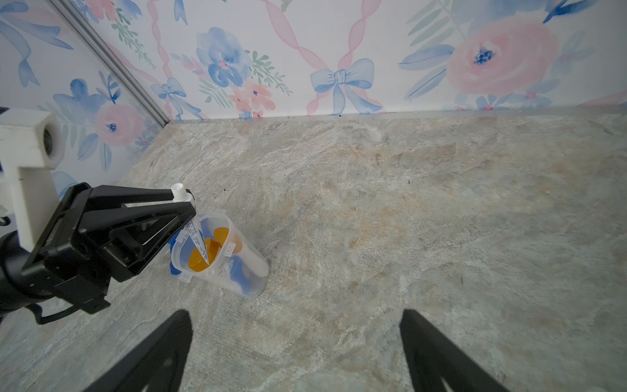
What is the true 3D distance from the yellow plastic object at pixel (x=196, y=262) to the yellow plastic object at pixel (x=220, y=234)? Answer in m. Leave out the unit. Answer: 0.046
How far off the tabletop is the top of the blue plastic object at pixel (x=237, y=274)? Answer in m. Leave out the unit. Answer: 0.116
